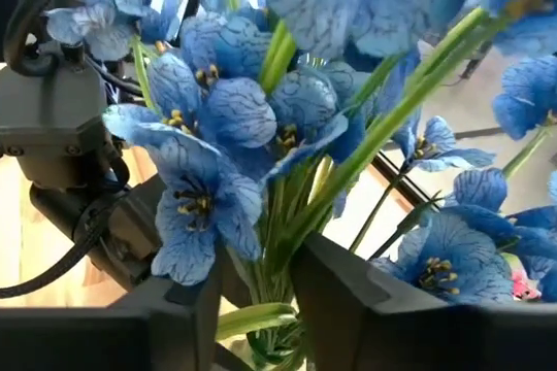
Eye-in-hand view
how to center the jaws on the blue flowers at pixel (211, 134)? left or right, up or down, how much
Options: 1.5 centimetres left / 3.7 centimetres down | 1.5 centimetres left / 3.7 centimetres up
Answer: 1.5 centimetres left / 3.7 centimetres up
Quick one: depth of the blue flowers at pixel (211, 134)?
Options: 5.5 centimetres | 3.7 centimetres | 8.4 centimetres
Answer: 8.4 centimetres
